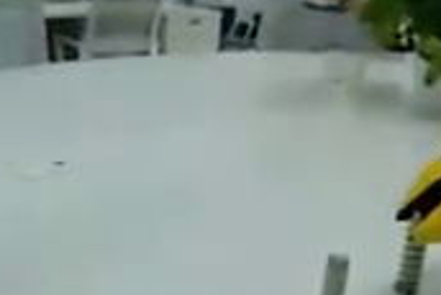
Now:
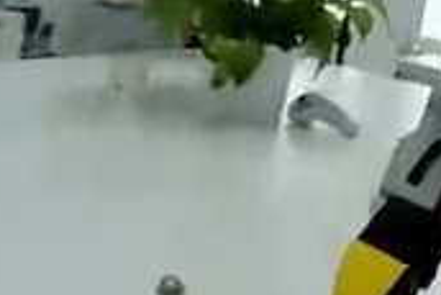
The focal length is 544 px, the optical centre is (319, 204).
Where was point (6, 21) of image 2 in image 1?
[204, 18]
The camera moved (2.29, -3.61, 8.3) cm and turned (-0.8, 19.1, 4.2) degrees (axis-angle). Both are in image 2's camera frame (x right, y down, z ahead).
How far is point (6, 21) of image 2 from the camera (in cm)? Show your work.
Match in image 1: (204, 18)
Lens distortion: too large to triangulate
Estimated depth ~ 266.5 cm
